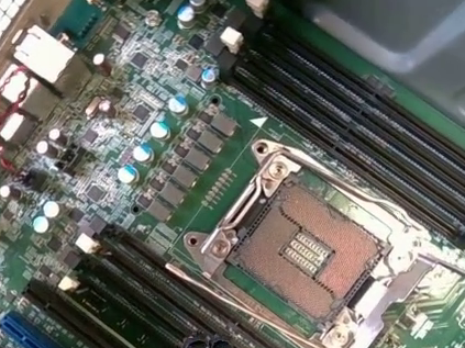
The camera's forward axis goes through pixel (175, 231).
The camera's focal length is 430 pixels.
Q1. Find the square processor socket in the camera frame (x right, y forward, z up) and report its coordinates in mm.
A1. (61, 207, -8)

